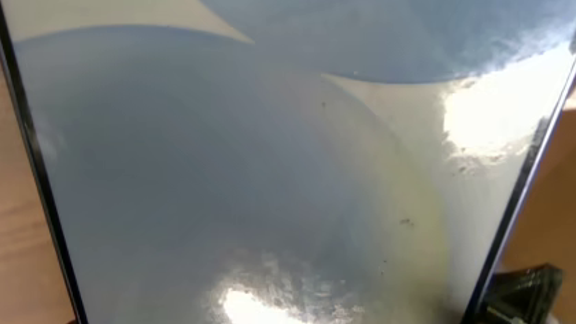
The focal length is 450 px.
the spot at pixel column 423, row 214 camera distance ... 8cm
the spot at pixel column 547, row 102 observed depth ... 7cm
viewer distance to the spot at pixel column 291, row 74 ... 7cm
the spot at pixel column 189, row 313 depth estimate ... 8cm
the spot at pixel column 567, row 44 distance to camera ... 7cm
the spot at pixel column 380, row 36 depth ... 7cm
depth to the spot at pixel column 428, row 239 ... 8cm
